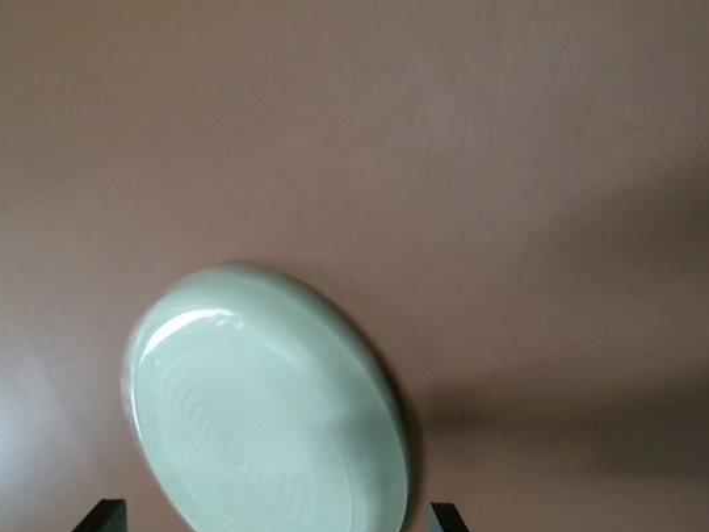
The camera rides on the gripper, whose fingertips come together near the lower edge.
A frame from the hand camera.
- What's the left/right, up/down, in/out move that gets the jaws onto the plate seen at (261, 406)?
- 14 mm left; 14 mm up; 82 mm forward
